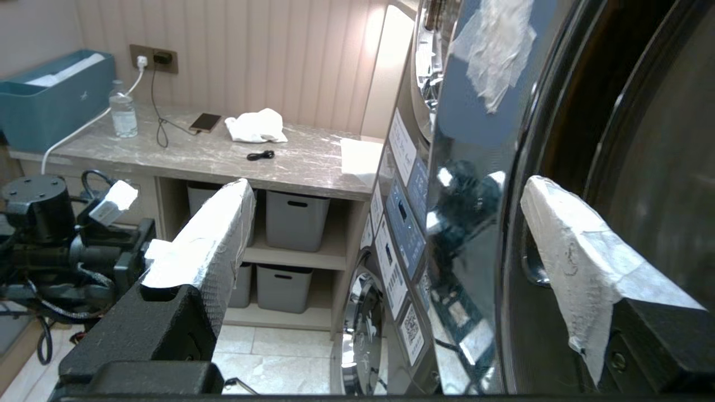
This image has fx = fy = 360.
Find the depth of the marble-topped bench at (234, 159). -> 4.2 feet
In this picture, how far from the camera is the teal box at (53, 97)? -> 3.7 feet
Need the closer of point (382, 204) and point (151, 108) to the camera. -> point (382, 204)
Is the gap between the camera and point (209, 82) smaller than 9 feet? -> yes
Which is the far one, point (382, 159) or point (263, 103)? -> point (263, 103)
Give an estimate of the distance between the marble-topped bench at (234, 159) and point (382, 159). -> 1.8 feet
